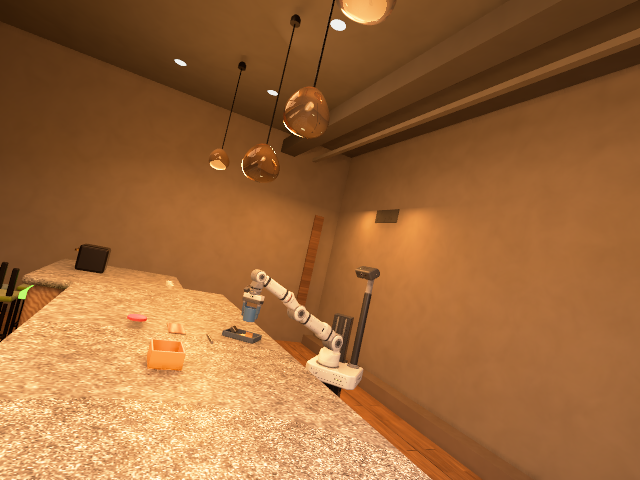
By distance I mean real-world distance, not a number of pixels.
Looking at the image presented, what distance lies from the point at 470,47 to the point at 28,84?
592.9 cm

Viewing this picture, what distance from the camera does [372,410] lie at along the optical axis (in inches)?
173.75

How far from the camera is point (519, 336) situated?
356.1 cm

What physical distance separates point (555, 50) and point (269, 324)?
588.5 centimetres

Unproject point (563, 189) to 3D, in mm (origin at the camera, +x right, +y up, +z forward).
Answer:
(2415, 501, 3503)

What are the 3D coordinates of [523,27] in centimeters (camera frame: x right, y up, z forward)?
(145.4, 151.8, 252.3)

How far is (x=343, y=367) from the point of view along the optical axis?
2.408m

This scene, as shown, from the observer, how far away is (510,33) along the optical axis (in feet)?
8.548

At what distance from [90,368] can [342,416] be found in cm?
102.0

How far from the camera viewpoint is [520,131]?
13.378 feet

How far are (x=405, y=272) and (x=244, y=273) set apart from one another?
9.914 feet

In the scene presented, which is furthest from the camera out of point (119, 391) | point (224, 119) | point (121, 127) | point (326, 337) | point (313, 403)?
point (224, 119)

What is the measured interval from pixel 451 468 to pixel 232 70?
5392mm

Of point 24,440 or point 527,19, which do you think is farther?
point 527,19

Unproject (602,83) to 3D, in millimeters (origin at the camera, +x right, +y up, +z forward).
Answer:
(2721, 1508, 3403)

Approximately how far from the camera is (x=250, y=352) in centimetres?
207.0

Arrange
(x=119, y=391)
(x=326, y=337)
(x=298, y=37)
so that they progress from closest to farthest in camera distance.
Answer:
(x=119, y=391) → (x=326, y=337) → (x=298, y=37)

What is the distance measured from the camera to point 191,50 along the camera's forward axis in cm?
461.1

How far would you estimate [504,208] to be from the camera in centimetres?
403.7

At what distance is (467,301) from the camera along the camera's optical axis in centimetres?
419.4

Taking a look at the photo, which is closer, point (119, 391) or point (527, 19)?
point (119, 391)

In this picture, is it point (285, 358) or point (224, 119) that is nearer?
point (285, 358)

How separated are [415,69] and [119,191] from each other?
4789 millimetres
